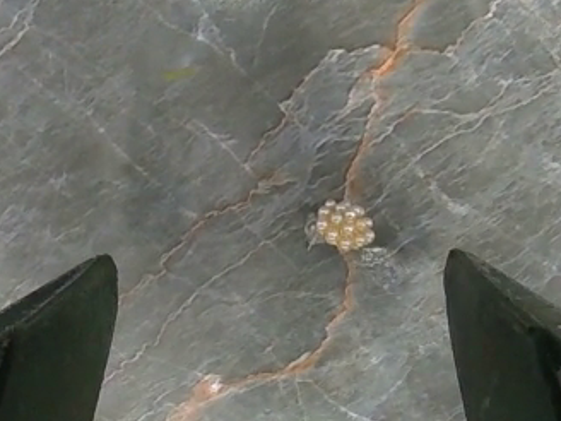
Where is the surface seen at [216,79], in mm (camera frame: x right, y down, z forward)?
(-14, -29, 148)

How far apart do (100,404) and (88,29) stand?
0.330 feet

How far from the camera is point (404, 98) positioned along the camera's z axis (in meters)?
0.148

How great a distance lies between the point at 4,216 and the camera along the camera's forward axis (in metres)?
0.162

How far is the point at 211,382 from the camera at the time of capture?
0.180 metres

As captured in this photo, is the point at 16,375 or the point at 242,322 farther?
the point at 242,322

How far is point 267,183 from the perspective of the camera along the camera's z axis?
157 mm

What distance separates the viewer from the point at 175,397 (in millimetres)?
183

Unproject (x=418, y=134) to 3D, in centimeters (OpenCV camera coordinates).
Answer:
(3.1, -1.7, 15.1)

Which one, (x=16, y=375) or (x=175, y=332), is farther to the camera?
(x=175, y=332)

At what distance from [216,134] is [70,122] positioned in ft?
0.109

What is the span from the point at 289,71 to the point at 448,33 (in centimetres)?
3.5

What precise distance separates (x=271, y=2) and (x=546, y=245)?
8.7 centimetres

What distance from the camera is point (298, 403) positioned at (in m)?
0.183

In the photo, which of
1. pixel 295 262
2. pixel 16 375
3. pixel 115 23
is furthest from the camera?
pixel 295 262

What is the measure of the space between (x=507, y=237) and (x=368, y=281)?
1.38 inches

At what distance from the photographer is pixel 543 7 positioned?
5.48 inches

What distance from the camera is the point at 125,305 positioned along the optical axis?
0.172 metres

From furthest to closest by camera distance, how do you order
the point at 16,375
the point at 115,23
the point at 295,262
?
the point at 295,262 → the point at 115,23 → the point at 16,375

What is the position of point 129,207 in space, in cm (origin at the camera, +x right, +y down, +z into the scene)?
(-3.6, -0.1, 16.0)

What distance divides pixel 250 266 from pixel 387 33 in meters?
0.064

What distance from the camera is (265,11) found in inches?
5.56
